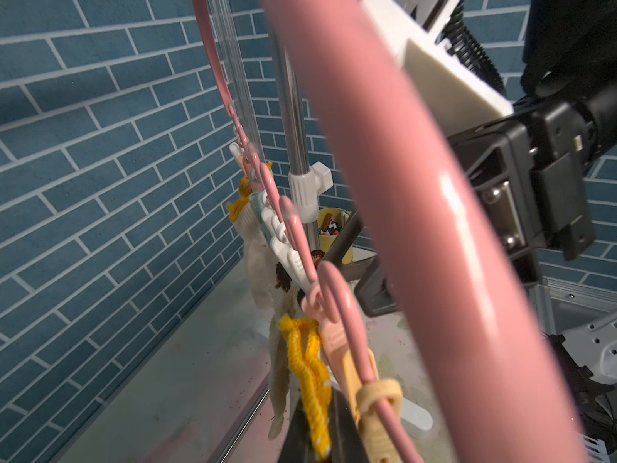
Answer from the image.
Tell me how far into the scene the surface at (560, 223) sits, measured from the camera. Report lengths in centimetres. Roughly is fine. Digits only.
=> 10
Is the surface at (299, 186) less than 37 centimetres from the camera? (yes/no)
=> yes
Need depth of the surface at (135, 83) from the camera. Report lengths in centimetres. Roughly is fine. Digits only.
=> 52
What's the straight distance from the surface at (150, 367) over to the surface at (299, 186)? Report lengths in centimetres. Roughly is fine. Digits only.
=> 56
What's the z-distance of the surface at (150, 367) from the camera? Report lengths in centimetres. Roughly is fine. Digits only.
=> 57
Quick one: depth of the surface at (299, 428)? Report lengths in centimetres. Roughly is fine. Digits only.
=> 7
